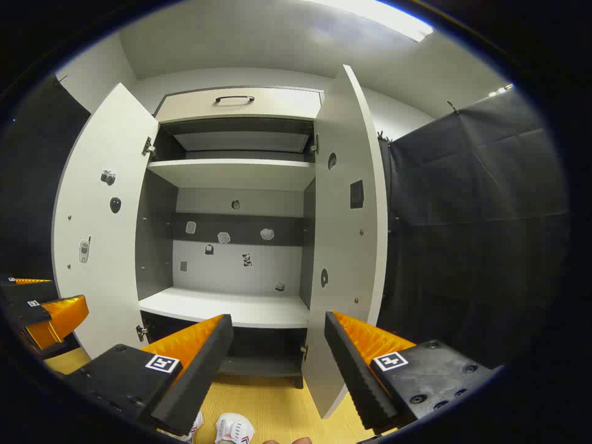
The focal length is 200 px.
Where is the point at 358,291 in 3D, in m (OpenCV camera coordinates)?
(0.081, 0.098, 0.229)

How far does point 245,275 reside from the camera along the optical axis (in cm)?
68.9

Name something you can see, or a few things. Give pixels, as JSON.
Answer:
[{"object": "shoes", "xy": [233, 428]}]

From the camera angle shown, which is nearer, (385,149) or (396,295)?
(396,295)

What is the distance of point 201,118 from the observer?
0.446 meters

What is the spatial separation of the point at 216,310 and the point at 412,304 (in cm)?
96.9

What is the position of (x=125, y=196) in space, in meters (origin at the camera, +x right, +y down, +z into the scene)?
(-0.396, -0.073, 0.335)

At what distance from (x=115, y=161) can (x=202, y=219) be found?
43.8cm

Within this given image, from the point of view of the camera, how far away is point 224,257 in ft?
2.242

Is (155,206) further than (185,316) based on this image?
Yes

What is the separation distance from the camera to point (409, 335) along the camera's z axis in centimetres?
79.8

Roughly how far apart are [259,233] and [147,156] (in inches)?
19.06

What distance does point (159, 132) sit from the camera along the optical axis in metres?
0.437

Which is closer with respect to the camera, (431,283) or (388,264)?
(431,283)

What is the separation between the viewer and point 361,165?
0.245m

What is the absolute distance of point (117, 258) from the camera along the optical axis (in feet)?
1.008

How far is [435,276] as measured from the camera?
77.0cm

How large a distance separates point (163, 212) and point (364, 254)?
2.064 ft
